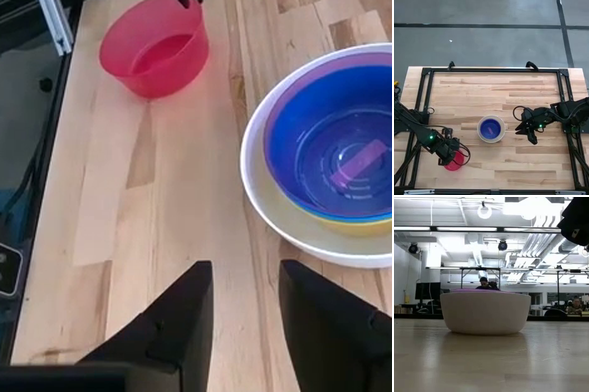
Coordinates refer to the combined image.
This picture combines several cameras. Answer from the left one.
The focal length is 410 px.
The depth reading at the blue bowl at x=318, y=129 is 293 mm.
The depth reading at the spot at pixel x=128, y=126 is 438 mm.
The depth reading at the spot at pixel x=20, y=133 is 2116 mm.
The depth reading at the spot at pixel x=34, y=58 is 2444 mm.
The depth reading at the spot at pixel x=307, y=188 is 276 mm.
